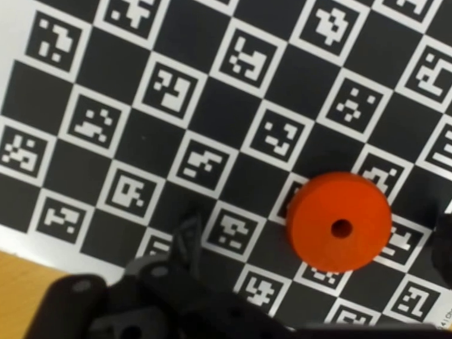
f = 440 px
For the orange block, the width is 0.036 metres.
